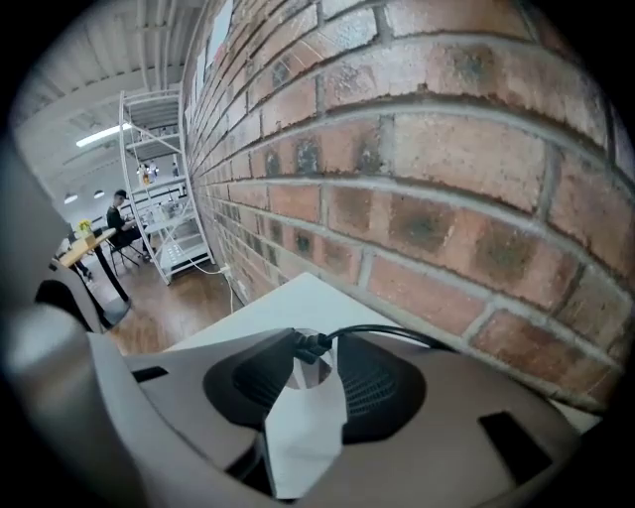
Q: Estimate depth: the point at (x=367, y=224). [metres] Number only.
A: 0.135
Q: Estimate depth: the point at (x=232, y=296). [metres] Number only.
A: 1.131
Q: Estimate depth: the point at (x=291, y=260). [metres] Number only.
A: 0.258
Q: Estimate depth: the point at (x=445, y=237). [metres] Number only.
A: 0.090
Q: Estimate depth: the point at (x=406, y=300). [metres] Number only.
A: 0.131
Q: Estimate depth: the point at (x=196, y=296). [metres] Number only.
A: 1.104
